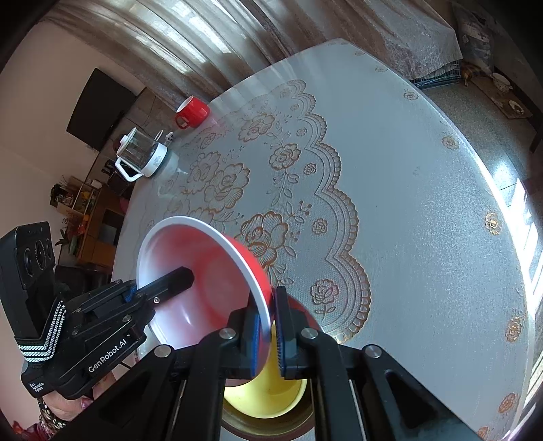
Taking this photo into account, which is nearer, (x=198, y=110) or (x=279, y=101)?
(x=279, y=101)

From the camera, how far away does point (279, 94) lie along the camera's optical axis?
40.8 centimetres

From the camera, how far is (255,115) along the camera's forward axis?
422 millimetres

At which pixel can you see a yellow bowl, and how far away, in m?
[268,397], 0.186 m

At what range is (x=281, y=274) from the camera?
0.826 ft

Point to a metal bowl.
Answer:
[272,429]

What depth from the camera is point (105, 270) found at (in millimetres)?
2110

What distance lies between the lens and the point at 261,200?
1.027 ft

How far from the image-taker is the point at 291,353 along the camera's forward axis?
7.1cm

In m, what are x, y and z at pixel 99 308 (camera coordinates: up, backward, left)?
(-0.062, -0.129, 0.146)

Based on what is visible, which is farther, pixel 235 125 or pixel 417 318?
pixel 235 125

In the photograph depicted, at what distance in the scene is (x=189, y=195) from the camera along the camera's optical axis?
1.445 ft

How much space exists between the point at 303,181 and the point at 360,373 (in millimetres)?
258

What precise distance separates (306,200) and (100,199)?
3188 mm

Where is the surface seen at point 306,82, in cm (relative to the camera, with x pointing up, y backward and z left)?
(35.1, -37.3, -9.0)

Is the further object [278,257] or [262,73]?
[262,73]

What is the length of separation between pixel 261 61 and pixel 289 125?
1483mm

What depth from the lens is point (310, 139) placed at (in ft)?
1.000

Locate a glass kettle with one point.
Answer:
(141,155)

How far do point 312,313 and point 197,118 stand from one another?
2.114 ft

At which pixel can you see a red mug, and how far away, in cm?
(192, 111), 54.1 cm
